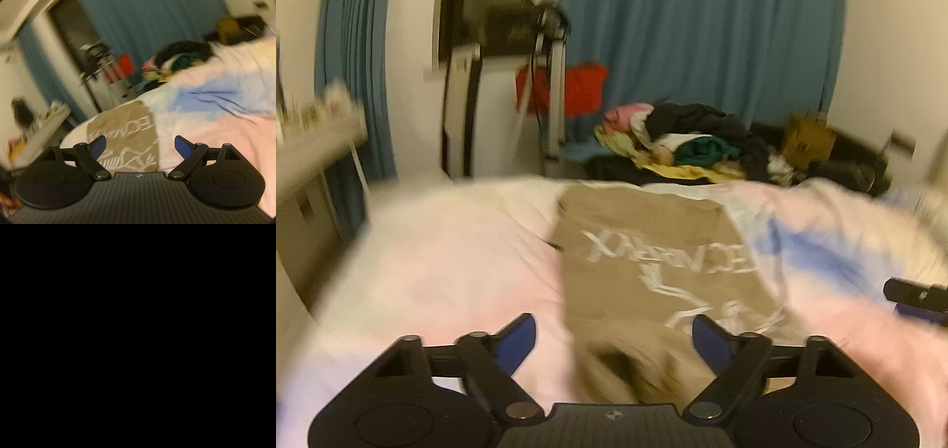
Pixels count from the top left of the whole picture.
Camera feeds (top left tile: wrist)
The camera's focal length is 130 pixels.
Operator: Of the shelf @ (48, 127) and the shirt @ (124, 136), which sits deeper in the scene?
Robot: shelf
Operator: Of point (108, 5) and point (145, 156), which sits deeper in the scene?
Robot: point (108, 5)
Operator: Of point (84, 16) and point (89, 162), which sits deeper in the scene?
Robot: point (84, 16)
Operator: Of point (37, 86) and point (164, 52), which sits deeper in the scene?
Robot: point (37, 86)
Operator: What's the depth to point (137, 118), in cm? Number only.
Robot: 41.8
